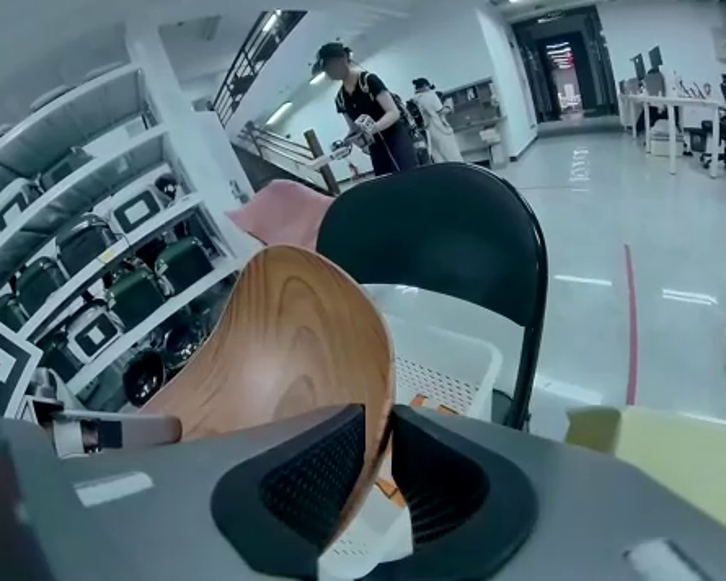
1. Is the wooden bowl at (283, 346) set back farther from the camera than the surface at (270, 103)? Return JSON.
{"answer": false}
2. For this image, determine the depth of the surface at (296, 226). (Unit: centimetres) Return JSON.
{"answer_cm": 97.6}
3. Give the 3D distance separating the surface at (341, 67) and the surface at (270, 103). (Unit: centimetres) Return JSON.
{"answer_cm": 463.4}
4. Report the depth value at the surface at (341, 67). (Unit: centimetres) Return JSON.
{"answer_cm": 119.1}
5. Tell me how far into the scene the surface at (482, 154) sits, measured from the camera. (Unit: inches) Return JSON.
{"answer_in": 123.3}
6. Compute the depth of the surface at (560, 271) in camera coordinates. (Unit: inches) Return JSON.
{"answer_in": 42.2}
